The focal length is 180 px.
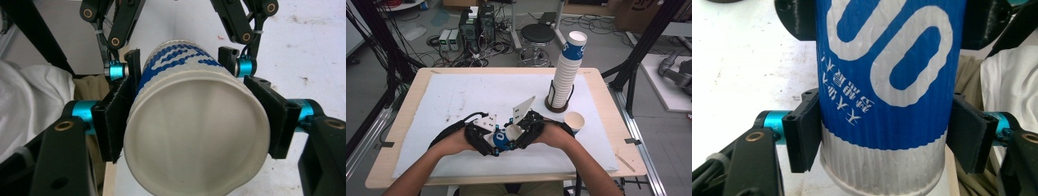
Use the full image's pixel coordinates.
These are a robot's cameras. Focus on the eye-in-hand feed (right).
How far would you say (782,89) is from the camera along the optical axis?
206mm

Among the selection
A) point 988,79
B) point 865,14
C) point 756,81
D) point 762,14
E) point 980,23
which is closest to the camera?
point 865,14

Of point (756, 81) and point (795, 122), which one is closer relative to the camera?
point (795, 122)

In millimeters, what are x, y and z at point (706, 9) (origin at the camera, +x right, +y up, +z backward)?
(-230, 128, -256)

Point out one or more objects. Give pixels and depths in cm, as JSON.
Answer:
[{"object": "ribbed wall", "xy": [888, 81], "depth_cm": 5.7}]

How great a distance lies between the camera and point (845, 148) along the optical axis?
2.77 inches

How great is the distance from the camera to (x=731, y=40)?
0.23 meters

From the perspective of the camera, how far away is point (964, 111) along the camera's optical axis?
7.3 cm

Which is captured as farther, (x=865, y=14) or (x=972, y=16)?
(x=972, y=16)

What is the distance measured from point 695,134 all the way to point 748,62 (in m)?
0.10

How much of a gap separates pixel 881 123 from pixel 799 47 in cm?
20.7

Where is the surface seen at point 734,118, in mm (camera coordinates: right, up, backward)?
(-141, -23, -191)

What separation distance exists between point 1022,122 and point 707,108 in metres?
0.38

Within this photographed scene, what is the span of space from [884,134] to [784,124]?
0.04 meters

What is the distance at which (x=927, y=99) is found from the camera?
0.06 metres

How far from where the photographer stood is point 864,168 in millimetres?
69

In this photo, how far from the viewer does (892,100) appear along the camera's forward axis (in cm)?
5.9

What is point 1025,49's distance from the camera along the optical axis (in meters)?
0.28
